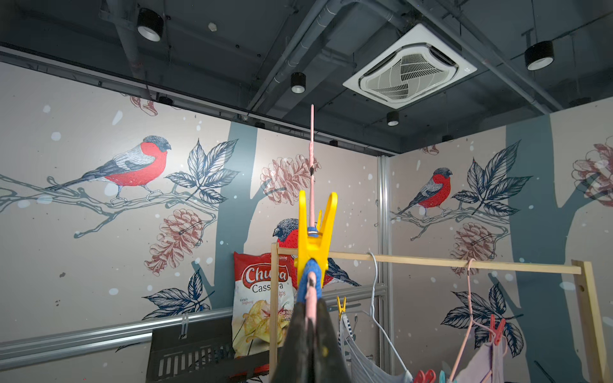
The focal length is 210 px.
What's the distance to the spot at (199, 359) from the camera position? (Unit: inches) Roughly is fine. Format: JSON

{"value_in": 20}

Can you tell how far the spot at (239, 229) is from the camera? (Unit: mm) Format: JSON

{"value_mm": 666}

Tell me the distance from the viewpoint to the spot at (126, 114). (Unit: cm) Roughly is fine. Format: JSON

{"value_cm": 54}

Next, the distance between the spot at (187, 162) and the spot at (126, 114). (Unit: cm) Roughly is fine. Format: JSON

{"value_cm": 17}

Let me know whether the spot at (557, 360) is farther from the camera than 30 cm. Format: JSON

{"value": true}

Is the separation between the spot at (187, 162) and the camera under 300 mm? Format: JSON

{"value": false}

